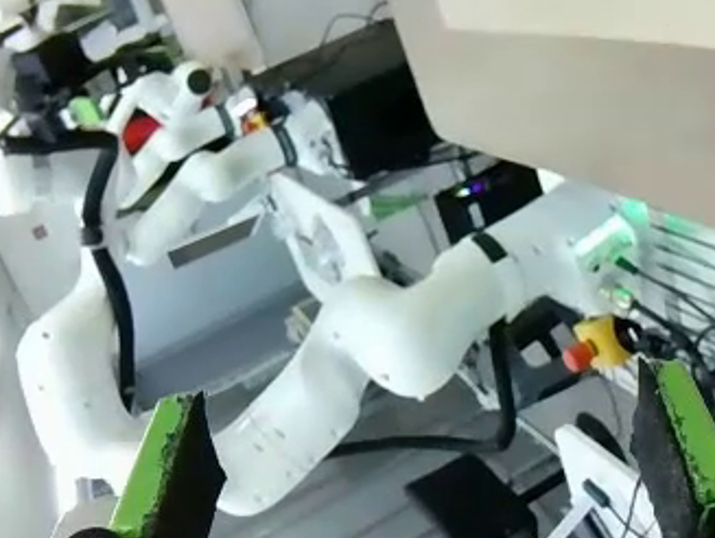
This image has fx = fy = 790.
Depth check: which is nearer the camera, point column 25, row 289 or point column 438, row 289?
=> point column 438, row 289
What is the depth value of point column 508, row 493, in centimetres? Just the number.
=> 313.7
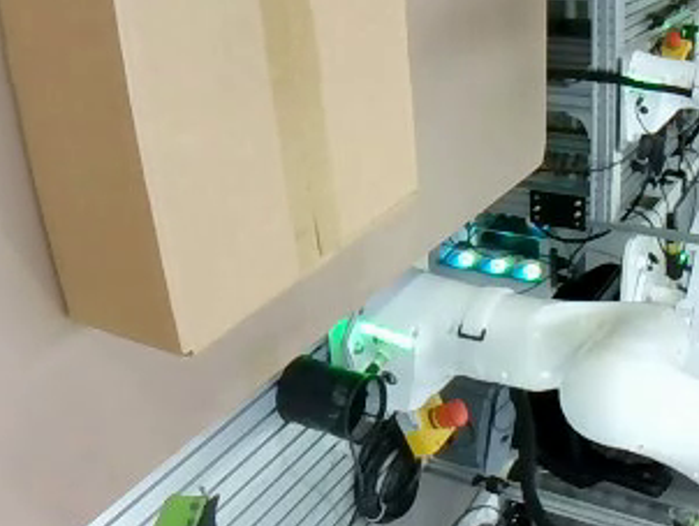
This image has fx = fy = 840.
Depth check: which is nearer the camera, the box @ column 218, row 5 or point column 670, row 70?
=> box @ column 218, row 5
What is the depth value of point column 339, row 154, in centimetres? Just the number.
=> 52.7
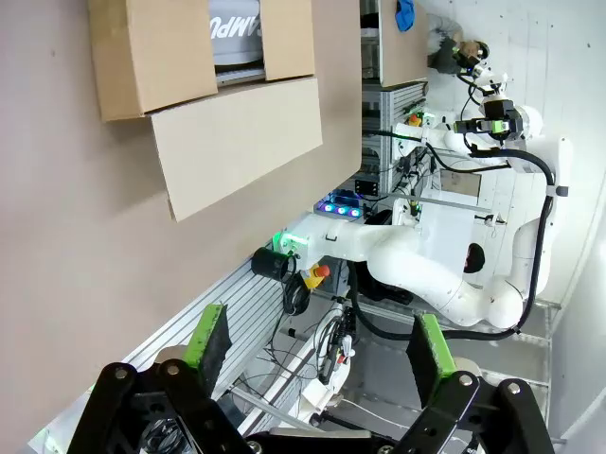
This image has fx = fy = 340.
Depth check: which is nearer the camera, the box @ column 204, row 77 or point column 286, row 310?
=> box @ column 204, row 77
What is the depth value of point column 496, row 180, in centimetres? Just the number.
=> 309.4
